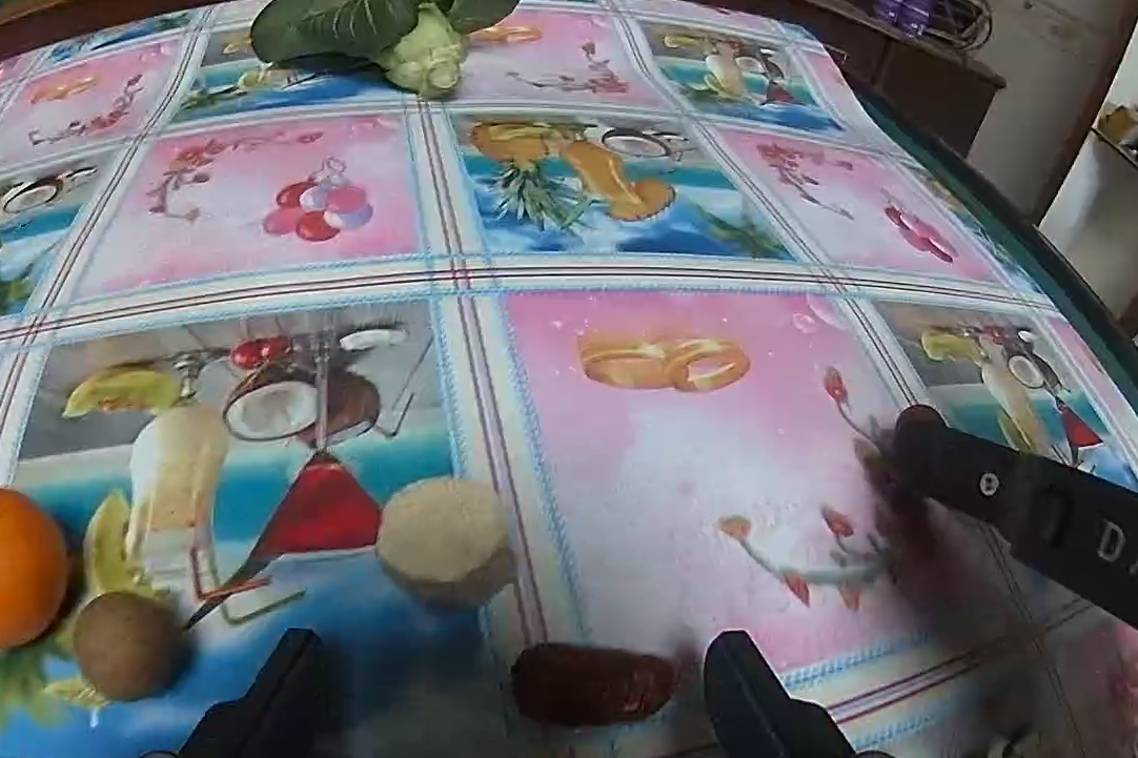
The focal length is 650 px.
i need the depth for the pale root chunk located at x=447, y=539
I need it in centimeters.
Somewhere near 12.4 cm.
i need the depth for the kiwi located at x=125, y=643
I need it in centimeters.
Somewhere near 9.9 cm.
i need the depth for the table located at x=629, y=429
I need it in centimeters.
Somewhere near 16.7 cm.
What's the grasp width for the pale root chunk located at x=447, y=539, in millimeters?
I'd say 26 mm.
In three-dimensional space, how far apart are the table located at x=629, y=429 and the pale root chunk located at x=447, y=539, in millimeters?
About 65 mm apart.
